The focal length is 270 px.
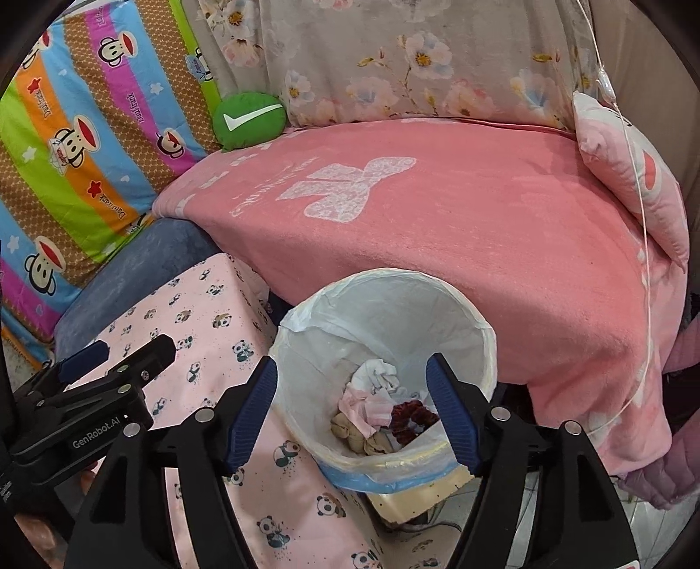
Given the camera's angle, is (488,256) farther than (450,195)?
No

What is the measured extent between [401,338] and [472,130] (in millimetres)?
612

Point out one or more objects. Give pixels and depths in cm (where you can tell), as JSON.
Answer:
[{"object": "thin white cord", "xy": [643, 228]}, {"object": "white tick", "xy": [234, 122], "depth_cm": 95.0}, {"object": "pink crumpled tissue", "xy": [363, 407], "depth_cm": 40.0}, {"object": "white bow motif", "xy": [338, 203], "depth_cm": 44.2}, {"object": "white plastic bag", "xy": [438, 298], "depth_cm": 32.8}, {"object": "white crumpled wad", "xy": [376, 372], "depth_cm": 44.1}]

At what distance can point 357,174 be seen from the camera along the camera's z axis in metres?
0.519

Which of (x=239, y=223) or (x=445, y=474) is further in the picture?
(x=239, y=223)

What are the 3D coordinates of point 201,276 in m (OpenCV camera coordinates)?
(-0.293, -0.035, 0.472)

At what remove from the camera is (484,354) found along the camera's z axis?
246 millimetres

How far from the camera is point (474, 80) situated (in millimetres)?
547

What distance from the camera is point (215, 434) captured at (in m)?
0.069

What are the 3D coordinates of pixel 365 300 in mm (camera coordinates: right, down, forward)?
(19, 8, 375)

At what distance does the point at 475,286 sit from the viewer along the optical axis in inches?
11.49

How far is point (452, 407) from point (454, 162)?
53.1 cm

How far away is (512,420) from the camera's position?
0.229ft

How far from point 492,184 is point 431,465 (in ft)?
1.425

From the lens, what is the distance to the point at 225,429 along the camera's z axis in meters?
0.071

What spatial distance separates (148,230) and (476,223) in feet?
3.616

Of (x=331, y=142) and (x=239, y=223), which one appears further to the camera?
(x=331, y=142)

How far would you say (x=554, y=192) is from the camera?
34.9cm
